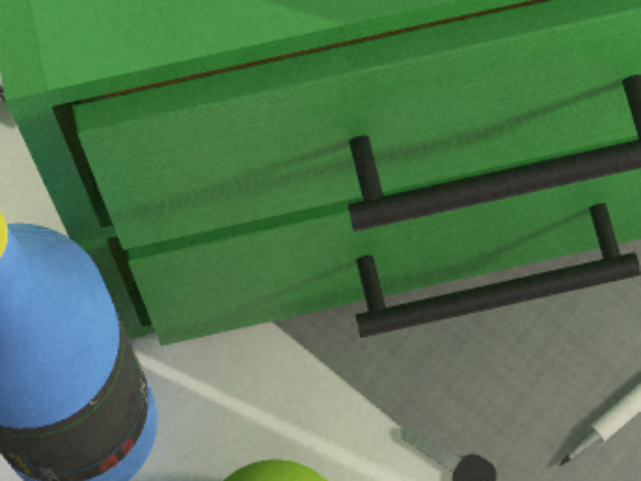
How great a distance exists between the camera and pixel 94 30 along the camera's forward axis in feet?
2.448

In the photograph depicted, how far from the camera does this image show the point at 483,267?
1014mm

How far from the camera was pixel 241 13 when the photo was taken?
2.448 ft

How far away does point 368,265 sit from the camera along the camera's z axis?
0.954 metres

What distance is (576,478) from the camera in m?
1.009

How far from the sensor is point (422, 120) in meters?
0.813

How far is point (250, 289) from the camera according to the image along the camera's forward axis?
38.04 inches

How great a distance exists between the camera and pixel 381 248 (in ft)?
3.123
